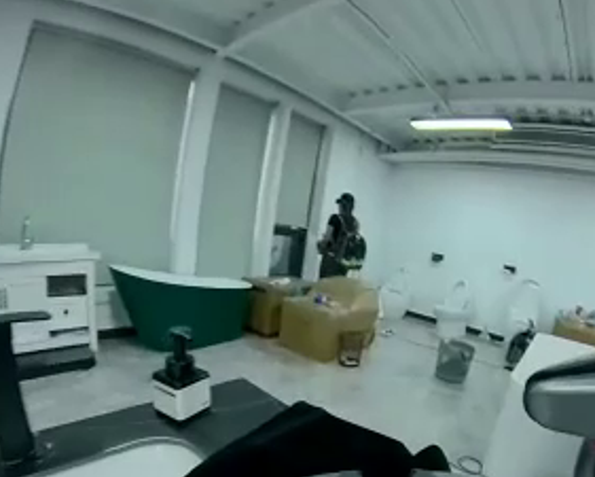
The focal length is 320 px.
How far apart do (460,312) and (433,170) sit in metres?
2.314

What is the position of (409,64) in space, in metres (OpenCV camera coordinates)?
(0.918, -1.607, 2.721)

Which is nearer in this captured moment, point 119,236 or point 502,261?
point 119,236

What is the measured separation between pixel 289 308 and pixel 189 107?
2252mm

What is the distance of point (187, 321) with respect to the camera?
2642 mm

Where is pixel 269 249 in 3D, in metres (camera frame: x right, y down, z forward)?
(-0.335, 0.124, 4.001)

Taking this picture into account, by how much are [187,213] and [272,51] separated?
1.861 meters

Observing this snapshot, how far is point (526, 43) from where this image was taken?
2.094 meters

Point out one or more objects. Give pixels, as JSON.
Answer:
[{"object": "bag", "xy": [303, 452]}]

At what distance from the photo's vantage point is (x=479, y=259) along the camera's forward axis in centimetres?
407.6

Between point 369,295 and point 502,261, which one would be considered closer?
point 369,295

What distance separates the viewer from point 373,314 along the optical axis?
3.030 meters

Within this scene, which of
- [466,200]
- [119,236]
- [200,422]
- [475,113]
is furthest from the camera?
[466,200]

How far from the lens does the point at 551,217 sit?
3416 mm

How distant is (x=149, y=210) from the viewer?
317.5cm

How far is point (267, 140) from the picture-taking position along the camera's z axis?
13.147ft

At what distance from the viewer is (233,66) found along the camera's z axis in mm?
3485

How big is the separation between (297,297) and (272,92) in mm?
2395
